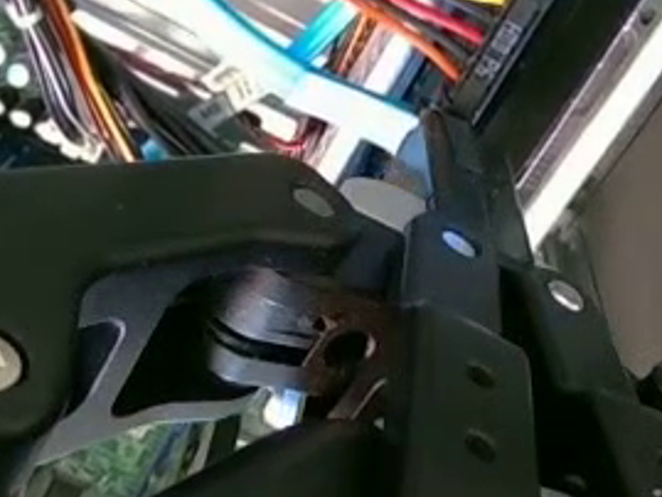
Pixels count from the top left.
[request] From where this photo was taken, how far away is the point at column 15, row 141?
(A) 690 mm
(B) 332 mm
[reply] B
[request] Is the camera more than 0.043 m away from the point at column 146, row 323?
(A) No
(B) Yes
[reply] B
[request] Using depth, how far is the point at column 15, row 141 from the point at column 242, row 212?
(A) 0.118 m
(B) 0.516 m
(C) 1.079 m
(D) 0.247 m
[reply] D
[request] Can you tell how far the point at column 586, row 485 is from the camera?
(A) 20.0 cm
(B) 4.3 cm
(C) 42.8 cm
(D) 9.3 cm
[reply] D
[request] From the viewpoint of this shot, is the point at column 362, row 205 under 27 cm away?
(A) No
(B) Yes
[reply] B
